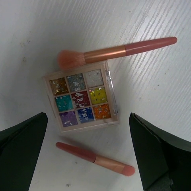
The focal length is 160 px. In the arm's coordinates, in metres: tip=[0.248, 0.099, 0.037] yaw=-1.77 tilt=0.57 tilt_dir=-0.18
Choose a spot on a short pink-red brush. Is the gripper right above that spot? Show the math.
Short pink-red brush: at (94, 158)
Spot straight below the gripper: (88, 106)
Error right in the picture ~ 0.007 m
Error up in the picture ~ -0.068 m
Picture right, in the arm's axes = (cos(yaw), sin(yaw)) = (cos(-1.77), sin(-1.77)) = (-0.198, -0.980)
Picture up, in the arm's axes = (-sin(yaw), cos(yaw)) = (0.980, -0.198)
Move = error right * picture right + error up * picture up = 0.007 * (-0.198, -0.980) + (-0.068) * (0.980, -0.198) = (-0.068, 0.007) m
New position = tip + move = (0.248, 0.099) + (-0.068, 0.007) = (0.180, 0.106) m
Length of the move = sqrt((-0.068)**2 + 0.007**2) = 0.068 m
Lined up (within 0.02 m)? 0.068 >= 0.02, so no
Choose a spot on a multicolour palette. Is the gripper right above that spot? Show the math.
Multicolour palette: at (81, 101)
Spot straight below the gripper: (88, 106)
Error right in the picture ~ -0.007 m
Error up in the picture ~ 0.006 m
Picture right, in the arm's axes = (cos(yaw), sin(yaw)) = (cos(-1.77), sin(-1.77)) = (-0.198, -0.980)
Picture up, in the arm's axes = (-sin(yaw), cos(yaw)) = (0.980, -0.198)
Move = error right * picture right + error up * picture up = -0.007 * (-0.198, -0.980) + 0.006 * (0.980, -0.198) = (0.007, 0.006) m
New position = tip + move = (0.248, 0.099) + (0.007, 0.006) = (0.255, 0.105) m
Length of the move = sqrt(0.007**2 + 0.006**2) = 0.009 m
Lined up (within 0.02 m)? 0.009 < 0.02, so yes
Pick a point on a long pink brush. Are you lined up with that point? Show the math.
Long pink brush: at (117, 51)
Spot straight below the gripper: (88, 106)
Error right in the picture ~ 0.029 m
Error up in the picture ~ 0.058 m
Picture right, in the arm's axes = (cos(yaw), sin(yaw)) = (cos(-1.77), sin(-1.77)) = (-0.198, -0.980)
Picture up, in the arm's axes = (-sin(yaw), cos(yaw)) = (0.980, -0.198)
Move = error right * picture right + error up * picture up = 0.029 * (-0.198, -0.980) + 0.058 * (0.980, -0.198) = (0.051, -0.040) m
New position = tip + move = (0.248, 0.099) + (0.051, -0.040) = (0.299, 0.059) m
Length of the move = sqrt(0.051**2 + (-0.040)**2) = 0.065 m
Lined up (within 0.02 m)? 0.065 >= 0.02, so no
